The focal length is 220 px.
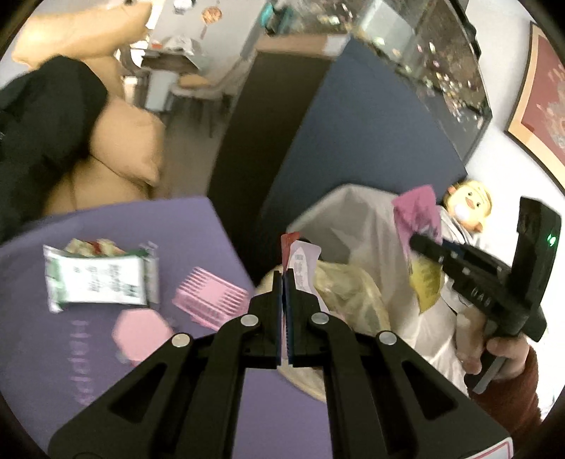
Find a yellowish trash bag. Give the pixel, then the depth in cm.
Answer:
[348,295], 38.4 cm

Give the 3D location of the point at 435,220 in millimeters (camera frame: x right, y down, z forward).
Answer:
(148, -5, 169)

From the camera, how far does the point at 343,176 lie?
452mm

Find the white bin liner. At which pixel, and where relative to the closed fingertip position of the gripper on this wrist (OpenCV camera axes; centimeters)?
[357, 219], offset (15.9, -4.8, 29.7)

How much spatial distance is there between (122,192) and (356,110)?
49.7cm

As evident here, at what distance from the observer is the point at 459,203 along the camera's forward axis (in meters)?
0.73

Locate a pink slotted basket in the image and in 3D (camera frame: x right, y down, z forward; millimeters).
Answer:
[212, 297], at (-77, 81, 230)

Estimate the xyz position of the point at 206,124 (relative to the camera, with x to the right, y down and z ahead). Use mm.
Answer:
(-871, -1192, 2252)

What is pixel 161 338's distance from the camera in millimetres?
174

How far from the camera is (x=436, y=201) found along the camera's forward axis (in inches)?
31.27

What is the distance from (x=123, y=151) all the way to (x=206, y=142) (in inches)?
68.36

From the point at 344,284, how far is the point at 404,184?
0.40 metres

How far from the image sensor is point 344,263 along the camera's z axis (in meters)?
0.44

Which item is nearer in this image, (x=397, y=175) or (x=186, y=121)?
(x=397, y=175)

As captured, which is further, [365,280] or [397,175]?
[397,175]

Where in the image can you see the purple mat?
[106,353]

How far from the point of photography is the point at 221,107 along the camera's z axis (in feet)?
8.00

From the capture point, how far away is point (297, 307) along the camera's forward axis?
8.7cm

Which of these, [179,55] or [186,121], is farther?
[186,121]

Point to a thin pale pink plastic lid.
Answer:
[301,262]

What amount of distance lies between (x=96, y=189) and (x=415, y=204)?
555 millimetres

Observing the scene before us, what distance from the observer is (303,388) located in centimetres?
20.0
